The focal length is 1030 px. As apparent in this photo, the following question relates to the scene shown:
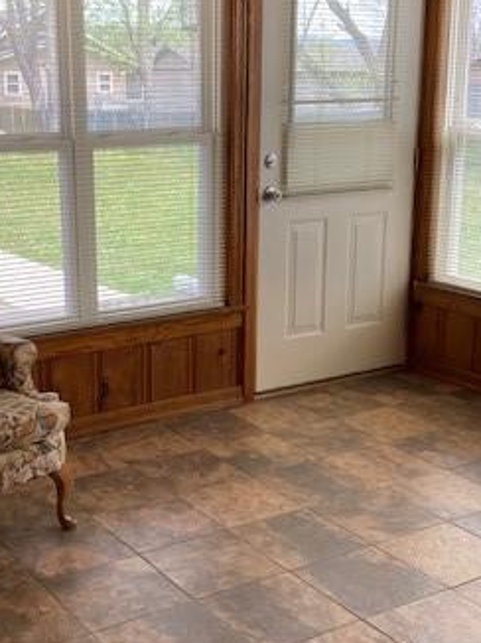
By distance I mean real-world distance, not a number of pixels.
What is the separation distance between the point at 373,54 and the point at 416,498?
2.11 m

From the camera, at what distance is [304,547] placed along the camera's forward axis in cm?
328

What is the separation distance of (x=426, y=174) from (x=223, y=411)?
5.01ft

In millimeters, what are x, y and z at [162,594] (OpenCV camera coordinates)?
(-226, 792, 2964)

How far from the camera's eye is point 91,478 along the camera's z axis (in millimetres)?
3786

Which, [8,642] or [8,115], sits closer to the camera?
[8,642]

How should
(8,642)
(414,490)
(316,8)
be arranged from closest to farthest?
(8,642) → (414,490) → (316,8)

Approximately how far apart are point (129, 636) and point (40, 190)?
188cm

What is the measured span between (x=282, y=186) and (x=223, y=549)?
189cm

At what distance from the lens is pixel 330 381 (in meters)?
4.96

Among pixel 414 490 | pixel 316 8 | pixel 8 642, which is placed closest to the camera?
pixel 8 642

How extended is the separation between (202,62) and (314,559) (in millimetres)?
2123

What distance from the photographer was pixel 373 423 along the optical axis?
14.6 feet

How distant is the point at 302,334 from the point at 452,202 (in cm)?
95

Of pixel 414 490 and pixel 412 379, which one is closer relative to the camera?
pixel 414 490

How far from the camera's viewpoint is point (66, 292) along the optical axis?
410 centimetres

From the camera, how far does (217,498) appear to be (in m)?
3.64

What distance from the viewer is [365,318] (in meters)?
5.01

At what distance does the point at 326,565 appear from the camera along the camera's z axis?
316 centimetres

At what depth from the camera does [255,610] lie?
2.89 metres

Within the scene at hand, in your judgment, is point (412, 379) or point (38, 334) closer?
point (38, 334)

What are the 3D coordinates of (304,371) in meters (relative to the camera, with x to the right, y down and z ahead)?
(0.30, 0.24, 4.86)

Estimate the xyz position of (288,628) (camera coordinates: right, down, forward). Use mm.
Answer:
(131, 835, 2793)
